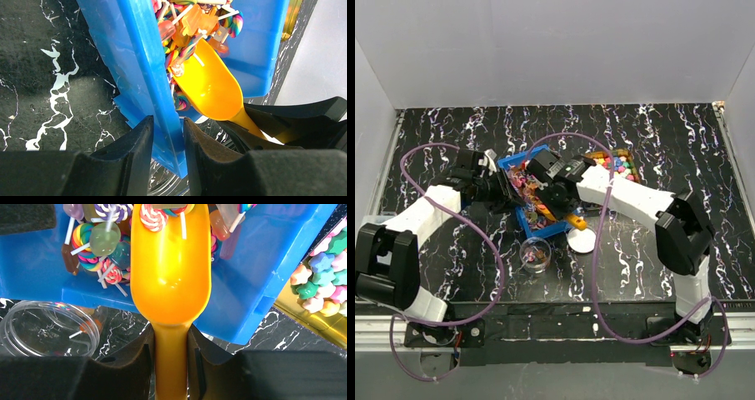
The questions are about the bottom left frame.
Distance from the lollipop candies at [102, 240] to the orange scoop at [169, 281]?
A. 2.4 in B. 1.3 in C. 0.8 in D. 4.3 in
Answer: A
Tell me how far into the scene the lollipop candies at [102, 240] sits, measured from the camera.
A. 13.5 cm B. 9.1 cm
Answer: A
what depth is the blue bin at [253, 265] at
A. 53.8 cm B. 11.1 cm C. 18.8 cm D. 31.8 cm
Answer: B
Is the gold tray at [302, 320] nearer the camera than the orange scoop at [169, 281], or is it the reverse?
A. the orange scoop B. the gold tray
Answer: A
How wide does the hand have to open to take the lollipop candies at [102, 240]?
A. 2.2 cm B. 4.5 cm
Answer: A
